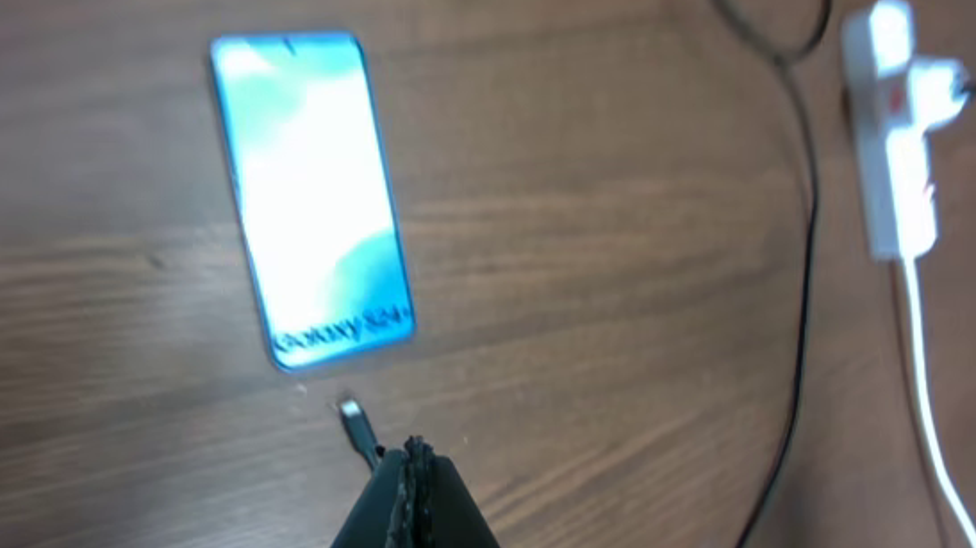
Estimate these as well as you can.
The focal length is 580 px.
Would a 40 cm advance of the TCP along its approach vector fall short of the phone at x=291, y=84?
A) Yes
B) No

B

What move in the plane normal to the approach direction makes the tool tip face the phone at x=291, y=84 head-on?
A) left by 6.3 cm, down by 3.2 cm
B) left by 6.3 cm, up by 3.2 cm
C) right by 6.3 cm, down by 3.2 cm
D) right by 6.3 cm, up by 3.2 cm

B

